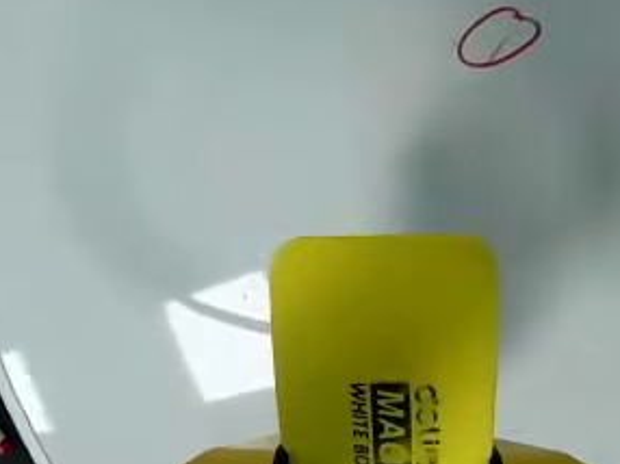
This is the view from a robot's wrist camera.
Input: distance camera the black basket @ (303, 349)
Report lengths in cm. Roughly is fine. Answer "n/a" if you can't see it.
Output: n/a
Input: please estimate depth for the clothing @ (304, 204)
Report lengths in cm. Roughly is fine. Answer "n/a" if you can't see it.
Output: n/a
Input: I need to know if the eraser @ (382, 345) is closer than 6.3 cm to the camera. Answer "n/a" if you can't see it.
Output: no
